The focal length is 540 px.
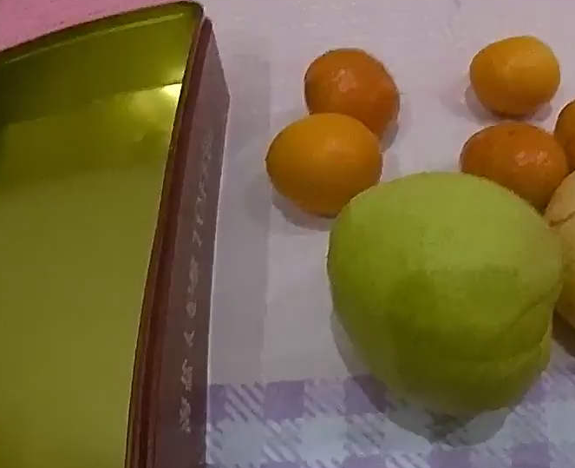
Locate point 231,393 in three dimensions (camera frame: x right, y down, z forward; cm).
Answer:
(-1.8, 4.9, 16.1)

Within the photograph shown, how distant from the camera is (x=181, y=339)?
0.461 ft

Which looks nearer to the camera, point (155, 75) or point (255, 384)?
point (255, 384)

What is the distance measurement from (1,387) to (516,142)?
206 mm

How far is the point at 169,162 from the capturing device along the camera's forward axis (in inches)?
5.98

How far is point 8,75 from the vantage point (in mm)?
236

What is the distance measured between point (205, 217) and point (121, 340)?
0.169 ft

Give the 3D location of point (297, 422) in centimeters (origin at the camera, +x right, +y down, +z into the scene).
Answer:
(0.2, 5.5, 15.1)

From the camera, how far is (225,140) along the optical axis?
0.746ft

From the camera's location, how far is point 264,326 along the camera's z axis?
0.567 ft

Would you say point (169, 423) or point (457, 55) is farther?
point (457, 55)

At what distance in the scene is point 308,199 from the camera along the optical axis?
0.185 metres

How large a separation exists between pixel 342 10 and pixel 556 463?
0.809 feet

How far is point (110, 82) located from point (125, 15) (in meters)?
0.040

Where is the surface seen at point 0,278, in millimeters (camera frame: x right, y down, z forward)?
(-123, 13, 205)

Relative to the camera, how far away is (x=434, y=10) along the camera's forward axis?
27.1 cm

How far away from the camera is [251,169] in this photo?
0.706 ft

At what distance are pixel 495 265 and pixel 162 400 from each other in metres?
0.082

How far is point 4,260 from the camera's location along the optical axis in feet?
0.688

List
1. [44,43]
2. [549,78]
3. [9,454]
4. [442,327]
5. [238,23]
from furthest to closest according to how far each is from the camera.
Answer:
1. [238,23]
2. [44,43]
3. [549,78]
4. [9,454]
5. [442,327]

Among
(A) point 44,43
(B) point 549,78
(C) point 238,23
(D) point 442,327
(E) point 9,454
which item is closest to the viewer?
(D) point 442,327

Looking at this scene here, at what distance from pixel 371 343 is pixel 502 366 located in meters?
0.034

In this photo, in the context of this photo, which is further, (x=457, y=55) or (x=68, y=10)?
(x=68, y=10)
